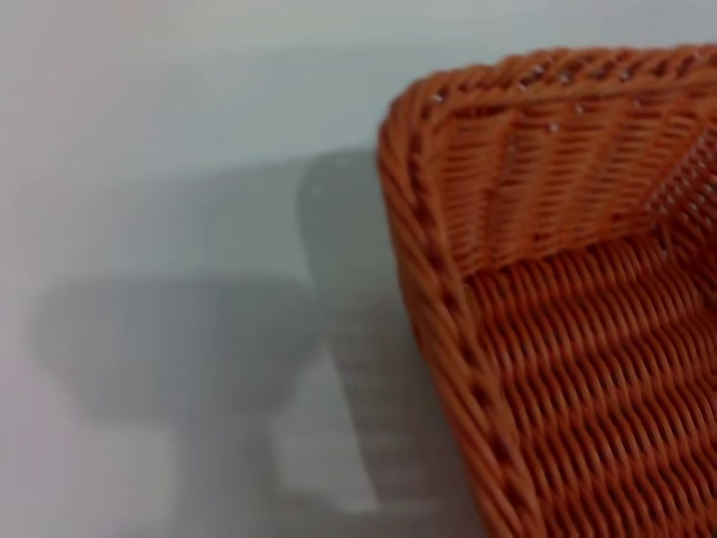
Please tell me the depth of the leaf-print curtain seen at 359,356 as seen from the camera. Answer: Not visible
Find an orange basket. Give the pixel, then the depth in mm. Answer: 561,302, 287 mm
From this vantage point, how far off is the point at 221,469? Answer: Roughly 237 mm
